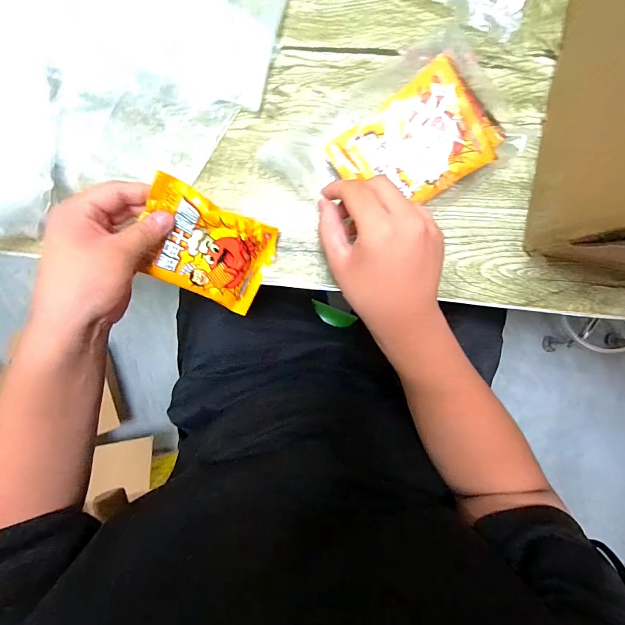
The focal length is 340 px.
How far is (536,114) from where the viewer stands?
0.322m

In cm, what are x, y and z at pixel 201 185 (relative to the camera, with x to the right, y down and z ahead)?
(-11.0, -12.5, 33.8)

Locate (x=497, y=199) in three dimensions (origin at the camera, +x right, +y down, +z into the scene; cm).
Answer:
(17.6, -10.8, 32.5)

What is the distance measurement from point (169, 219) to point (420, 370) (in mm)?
247

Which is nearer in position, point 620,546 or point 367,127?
point 367,127

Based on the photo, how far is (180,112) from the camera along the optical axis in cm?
33.5

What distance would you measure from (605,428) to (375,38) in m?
1.310

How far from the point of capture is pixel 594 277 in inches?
12.88

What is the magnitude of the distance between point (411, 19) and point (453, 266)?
9.22 inches

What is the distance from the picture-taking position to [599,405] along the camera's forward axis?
1075mm

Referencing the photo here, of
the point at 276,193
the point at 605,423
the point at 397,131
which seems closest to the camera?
the point at 397,131

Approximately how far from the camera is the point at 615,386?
1.049 m

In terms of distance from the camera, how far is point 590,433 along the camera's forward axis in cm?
109.3

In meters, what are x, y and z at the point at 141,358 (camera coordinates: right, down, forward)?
(-0.554, 0.149, 1.111)

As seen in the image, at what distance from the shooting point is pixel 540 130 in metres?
0.323

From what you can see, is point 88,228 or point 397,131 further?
point 397,131

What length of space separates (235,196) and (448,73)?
216mm

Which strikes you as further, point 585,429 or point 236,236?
point 585,429

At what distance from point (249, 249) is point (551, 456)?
4.185ft

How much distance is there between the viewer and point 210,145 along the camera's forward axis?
33.7 cm

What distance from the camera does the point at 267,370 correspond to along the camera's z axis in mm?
461

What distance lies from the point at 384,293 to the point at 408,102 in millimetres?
170

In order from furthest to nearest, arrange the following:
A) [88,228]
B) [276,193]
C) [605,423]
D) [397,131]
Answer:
[605,423], [276,193], [397,131], [88,228]
